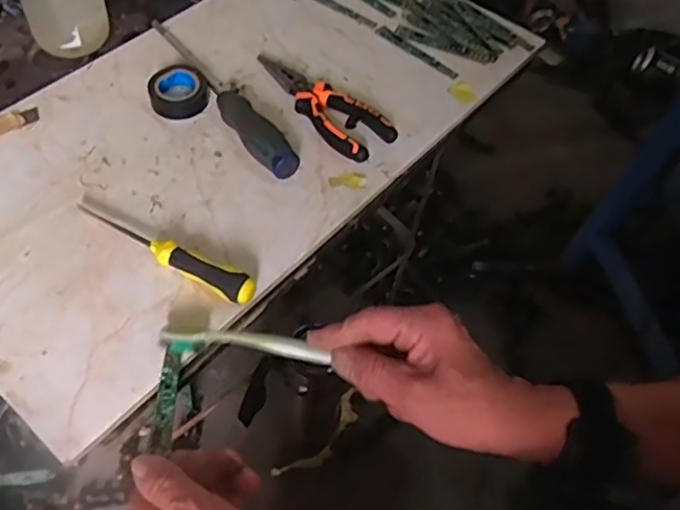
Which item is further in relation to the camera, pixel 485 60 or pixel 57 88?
pixel 485 60

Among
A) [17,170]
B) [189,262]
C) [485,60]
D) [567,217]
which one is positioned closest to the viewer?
[189,262]

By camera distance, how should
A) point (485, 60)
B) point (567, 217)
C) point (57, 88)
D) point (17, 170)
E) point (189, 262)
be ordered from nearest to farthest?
point (189, 262) → point (17, 170) → point (57, 88) → point (485, 60) → point (567, 217)

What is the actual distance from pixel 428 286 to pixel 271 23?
0.496 m

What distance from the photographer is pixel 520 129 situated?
115.5 centimetres

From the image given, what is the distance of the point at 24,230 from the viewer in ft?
1.536

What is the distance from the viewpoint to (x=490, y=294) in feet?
3.176

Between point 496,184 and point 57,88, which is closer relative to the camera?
point 57,88

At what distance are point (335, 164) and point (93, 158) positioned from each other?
20.1 cm

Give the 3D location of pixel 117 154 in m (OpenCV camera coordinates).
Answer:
(-0.186, -0.084, 0.522)

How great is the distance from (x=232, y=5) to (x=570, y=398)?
486 millimetres

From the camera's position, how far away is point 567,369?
3.054ft

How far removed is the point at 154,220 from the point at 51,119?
142 mm

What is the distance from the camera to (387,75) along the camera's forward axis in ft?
1.979

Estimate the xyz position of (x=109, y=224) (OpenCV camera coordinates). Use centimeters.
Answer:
(-17.6, -2.3, 47.5)

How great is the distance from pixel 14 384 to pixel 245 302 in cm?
16.0

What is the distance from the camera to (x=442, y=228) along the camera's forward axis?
998 millimetres

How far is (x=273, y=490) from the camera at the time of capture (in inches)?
31.84

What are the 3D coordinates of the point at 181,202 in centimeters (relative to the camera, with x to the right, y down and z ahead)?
(-12.6, -4.2, 50.1)

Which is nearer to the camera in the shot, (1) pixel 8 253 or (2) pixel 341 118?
(1) pixel 8 253

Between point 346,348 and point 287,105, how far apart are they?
0.262 m

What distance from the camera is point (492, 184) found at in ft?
3.436

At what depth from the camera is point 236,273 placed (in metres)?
0.449
